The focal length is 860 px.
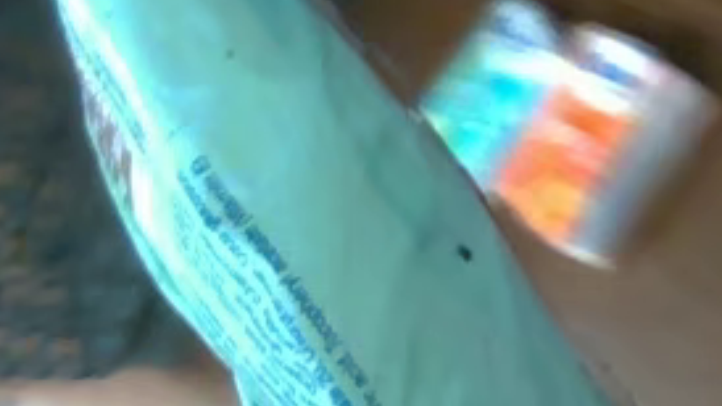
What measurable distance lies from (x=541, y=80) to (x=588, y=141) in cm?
4.3

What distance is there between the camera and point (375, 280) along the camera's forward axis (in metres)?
0.082

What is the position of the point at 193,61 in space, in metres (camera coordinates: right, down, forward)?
(-0.016, -0.014, 0.091)

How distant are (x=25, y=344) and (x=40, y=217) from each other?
0.294 feet

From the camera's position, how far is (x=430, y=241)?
82mm

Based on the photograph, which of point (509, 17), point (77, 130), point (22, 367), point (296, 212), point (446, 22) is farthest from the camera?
point (22, 367)

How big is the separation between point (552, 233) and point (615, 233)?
0.024 meters

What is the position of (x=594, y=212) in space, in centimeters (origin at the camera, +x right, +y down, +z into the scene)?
(8.5, 0.3, 30.4)

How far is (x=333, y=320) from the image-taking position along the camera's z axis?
8.1 centimetres

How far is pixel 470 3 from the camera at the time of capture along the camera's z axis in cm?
44.4

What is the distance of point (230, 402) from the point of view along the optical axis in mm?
555

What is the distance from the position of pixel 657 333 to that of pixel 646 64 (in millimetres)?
95

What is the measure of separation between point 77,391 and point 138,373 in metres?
0.142

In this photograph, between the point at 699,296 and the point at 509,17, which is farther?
the point at 509,17

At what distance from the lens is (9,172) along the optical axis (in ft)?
1.702

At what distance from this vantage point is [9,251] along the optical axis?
1.775ft

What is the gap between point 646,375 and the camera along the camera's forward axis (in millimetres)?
288

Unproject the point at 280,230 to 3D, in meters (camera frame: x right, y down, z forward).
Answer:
(-0.007, 0.003, 0.084)

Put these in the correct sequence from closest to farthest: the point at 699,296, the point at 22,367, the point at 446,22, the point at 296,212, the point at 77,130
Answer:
1. the point at 296,212
2. the point at 699,296
3. the point at 446,22
4. the point at 77,130
5. the point at 22,367

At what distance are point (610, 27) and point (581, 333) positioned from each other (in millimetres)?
129

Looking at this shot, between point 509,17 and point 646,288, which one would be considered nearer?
point 646,288

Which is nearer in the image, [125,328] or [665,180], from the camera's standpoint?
[665,180]

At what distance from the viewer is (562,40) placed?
0.378 meters
